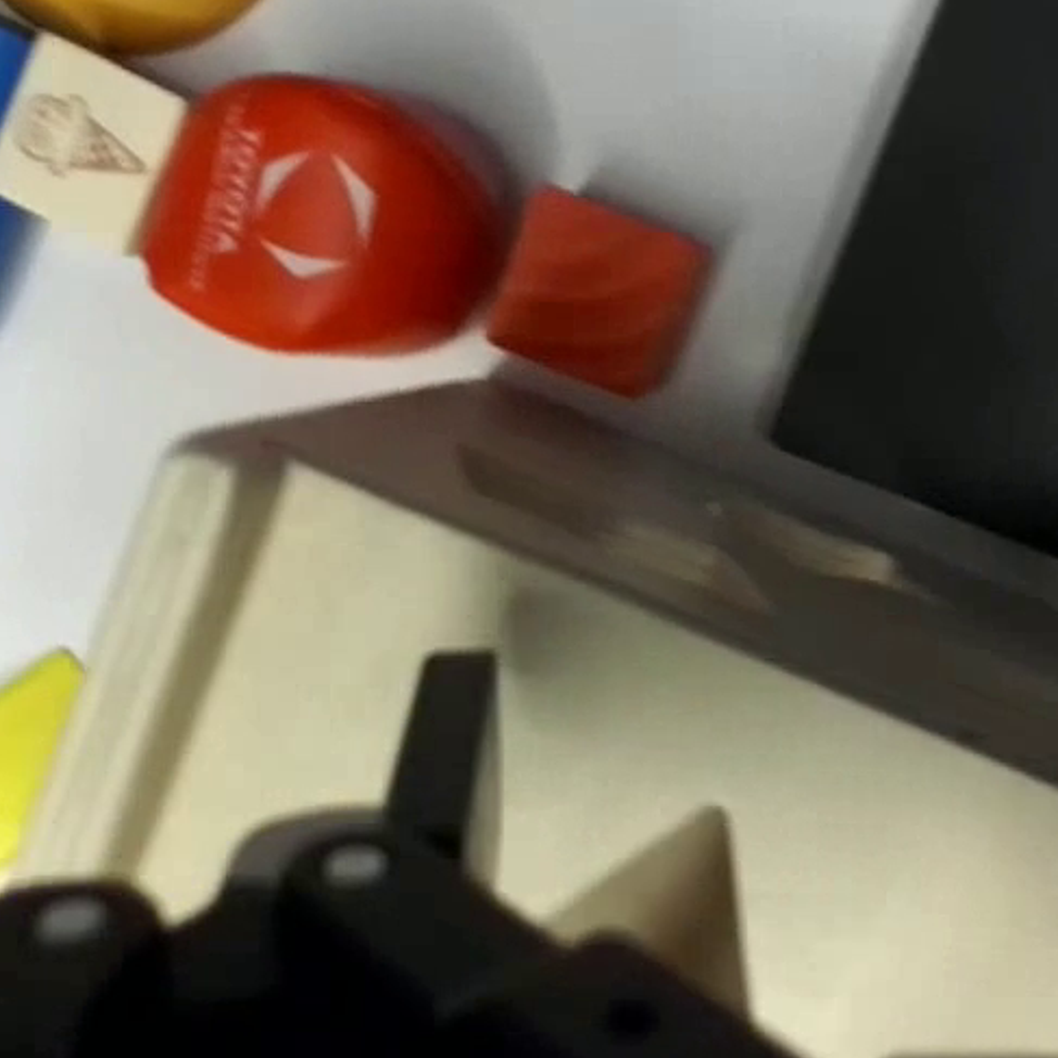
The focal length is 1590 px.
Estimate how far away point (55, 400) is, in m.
0.31
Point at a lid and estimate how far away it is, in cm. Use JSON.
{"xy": [959, 896], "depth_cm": 16.4}
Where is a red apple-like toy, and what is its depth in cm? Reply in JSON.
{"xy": [326, 216], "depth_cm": 25.6}
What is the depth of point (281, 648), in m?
0.17
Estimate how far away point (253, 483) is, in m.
0.17
